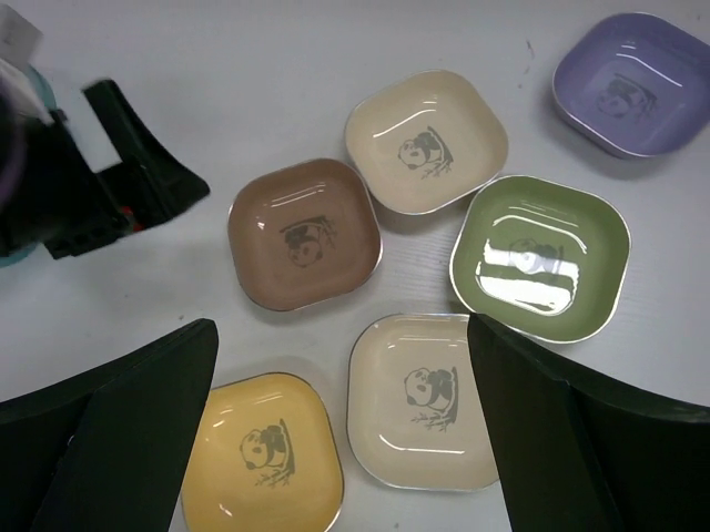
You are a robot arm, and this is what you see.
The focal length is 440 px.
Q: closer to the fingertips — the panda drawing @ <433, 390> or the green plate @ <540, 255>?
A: panda drawing
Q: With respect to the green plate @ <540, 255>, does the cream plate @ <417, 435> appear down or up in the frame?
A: down
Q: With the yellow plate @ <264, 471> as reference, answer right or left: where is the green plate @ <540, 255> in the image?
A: right
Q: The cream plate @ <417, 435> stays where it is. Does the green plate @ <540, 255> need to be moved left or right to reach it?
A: left
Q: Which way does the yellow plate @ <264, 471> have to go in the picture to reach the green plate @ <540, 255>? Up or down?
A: up
